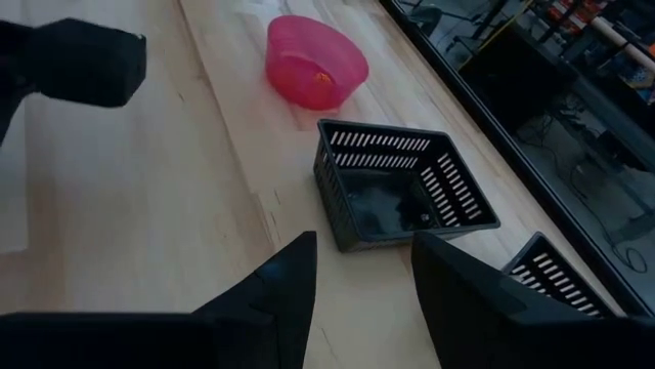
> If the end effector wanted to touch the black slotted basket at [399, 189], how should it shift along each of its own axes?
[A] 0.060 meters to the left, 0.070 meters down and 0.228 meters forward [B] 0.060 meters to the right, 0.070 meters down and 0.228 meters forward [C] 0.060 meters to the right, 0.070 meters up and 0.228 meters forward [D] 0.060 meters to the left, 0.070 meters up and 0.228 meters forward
B
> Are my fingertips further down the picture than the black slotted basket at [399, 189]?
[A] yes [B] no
A
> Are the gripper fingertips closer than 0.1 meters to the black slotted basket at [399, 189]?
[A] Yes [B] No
B
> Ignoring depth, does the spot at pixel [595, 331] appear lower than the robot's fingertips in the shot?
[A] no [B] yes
B
